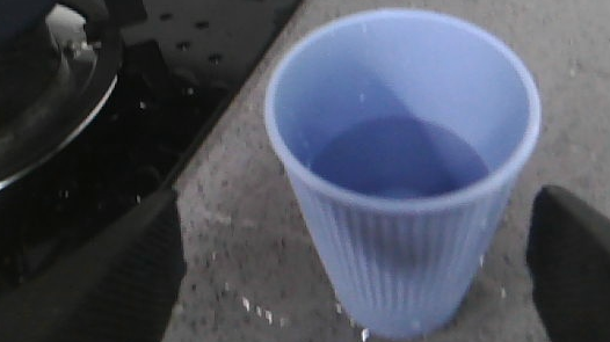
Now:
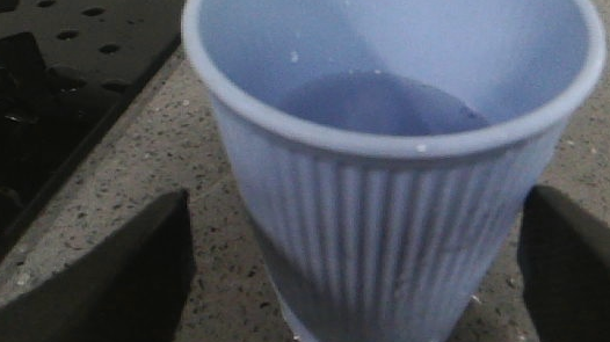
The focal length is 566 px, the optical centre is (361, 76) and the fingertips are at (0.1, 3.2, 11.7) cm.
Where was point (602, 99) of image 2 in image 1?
[608, 111]
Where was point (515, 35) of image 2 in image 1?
[492, 100]
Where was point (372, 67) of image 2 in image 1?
[403, 113]
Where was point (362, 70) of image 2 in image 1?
[396, 114]
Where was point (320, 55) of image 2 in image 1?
[365, 103]
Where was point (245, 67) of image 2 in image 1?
[308, 117]
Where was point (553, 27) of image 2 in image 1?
[513, 97]
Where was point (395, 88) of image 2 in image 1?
[419, 130]
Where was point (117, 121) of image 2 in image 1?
[223, 115]
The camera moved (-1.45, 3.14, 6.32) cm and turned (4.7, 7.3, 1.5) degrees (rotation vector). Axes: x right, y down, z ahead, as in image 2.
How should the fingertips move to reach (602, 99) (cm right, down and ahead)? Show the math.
Match in image 1: (608, 111)
Lens distortion: small
Corrected for the turn = (608, 111) rotated by (-4.7, -7.3, -1.5) degrees = (529, 150)
Shift in x = 529 − 602 = -73 px
Pixels from centre = 529 − 361 = 168 px
Depth = (focal length × move right − pixels from centre × move ahead) / shift = (566 × (-1.45) − 168 × 6.32) / (-73) = (-820.7 − 1061.76) / (-73) = -1882.46 / (-73) = 25.8 cm
Right of the camera = (x − centre x) × depth / focal length = (602 − 361) × 25.8 / 566 = 11.0 cm
Down from the camera = (y − centre y) × depth / focal length = (99 − 76) × 25.8 / 566 = 1.0 cm
From the fingertips = (right, down, depth) − fingertips = (11.0, 1.0, 25.8) − (0.1, 3.2, 11.7) = (10.9, -2.2, 14.1) cm
If I closed now, would that point be between the fingertips? no
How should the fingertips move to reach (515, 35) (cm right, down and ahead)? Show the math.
Match in image 1: (492, 100)
Lens distortion: small
Corrected for the turn = (492, 100) rotated by (-4.7, -7.3, -1.5) degrees = (420, 143)
Shift in y = 143 − 35 = 108 px
Pixels from centre = 143 − 76 = 67 px
Depth = (focal length × move down − pixels from centre × move ahead) / shift = (566 × 3.14 − 67 × 6.32) / 108 = (1777.24 − 423.44) / 108 = 1353.8 / 108 = 12.5 cm
Right of the camera = (x − centre x) × depth / focal length = (515 − 361) × 12.5 / 566 = 3.4 cm
Down from the camera = (y − centre y) × depth / focal length = (35 − 76) × 12.5 / 566 = -0.9 cm
From the fingertips = (right, down, depth) − fingertips = (3.4, -0.9, 12.5) − (0.1, 3.2, 11.7) = (3.3, -4.1, 0.8) cm
If I closed now, would that point be between the fingertips? no
